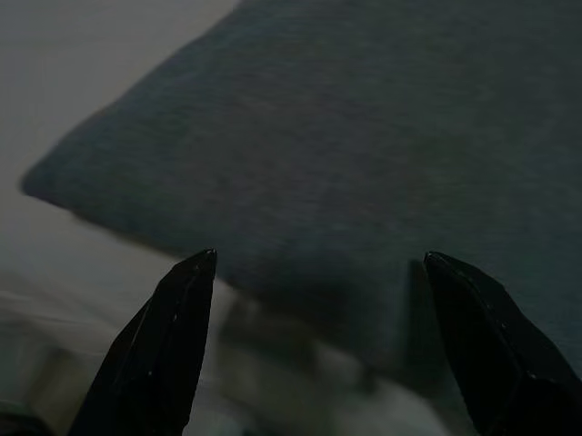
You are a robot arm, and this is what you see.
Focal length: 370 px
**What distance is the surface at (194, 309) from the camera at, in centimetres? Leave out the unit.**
9.0

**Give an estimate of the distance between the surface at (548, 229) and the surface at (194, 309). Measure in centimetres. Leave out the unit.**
11.4

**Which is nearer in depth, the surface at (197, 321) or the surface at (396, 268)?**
surface at (197, 321)

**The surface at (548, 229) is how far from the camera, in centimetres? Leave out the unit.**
12.1

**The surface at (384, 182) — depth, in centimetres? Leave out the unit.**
13.1

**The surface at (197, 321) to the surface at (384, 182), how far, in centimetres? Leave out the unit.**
7.8

